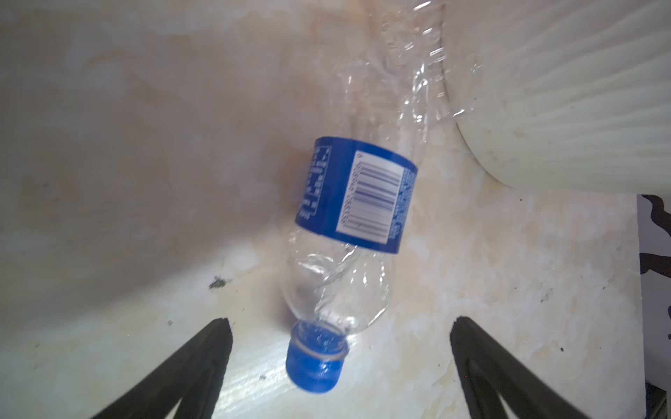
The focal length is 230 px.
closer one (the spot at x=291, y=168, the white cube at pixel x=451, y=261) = not visible
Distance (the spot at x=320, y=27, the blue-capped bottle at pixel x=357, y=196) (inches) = 4
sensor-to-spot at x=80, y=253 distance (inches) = 4
